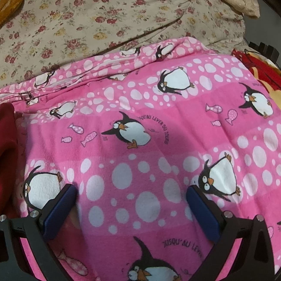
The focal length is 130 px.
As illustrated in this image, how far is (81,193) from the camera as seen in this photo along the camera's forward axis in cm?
9.2

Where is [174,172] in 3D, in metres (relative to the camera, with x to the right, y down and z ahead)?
(0.031, 0.027, 0.111)

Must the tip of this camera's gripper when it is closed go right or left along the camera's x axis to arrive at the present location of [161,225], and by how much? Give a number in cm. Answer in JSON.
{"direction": "right", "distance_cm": 2.4}

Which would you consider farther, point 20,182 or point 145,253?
point 20,182

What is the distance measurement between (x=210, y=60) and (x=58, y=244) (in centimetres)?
28.5

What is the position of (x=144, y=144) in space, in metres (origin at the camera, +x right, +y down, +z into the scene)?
(0.004, 0.004, 0.127)

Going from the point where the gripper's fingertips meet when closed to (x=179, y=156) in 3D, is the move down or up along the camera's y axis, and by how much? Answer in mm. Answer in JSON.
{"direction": "up", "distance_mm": 29}

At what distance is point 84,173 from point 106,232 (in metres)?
0.05

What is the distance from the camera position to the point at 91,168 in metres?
0.11

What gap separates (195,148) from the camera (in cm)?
13.2

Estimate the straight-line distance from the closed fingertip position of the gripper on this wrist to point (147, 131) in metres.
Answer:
0.06

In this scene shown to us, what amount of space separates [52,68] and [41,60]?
0.05 m

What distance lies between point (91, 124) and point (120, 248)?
0.13 metres

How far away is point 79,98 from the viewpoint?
0.20 m

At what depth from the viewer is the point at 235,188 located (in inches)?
3.90

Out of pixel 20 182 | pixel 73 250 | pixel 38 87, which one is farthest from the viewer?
pixel 38 87

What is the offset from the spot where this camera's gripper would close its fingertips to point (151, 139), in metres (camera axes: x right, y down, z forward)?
(0.020, -0.045, 0.005)

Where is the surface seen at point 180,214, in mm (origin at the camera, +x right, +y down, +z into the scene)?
(30, 54, 84)

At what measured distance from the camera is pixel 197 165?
11.8 centimetres

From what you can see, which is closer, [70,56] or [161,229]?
[161,229]

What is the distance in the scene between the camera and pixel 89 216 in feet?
0.26

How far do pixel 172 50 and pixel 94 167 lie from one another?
25.0 centimetres

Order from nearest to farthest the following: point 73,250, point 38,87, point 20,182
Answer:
point 73,250
point 20,182
point 38,87

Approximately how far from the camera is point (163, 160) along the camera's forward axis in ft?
0.38

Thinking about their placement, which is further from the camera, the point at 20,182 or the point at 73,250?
the point at 20,182

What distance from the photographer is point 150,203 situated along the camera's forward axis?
90 millimetres

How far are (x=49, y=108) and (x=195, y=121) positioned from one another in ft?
0.77
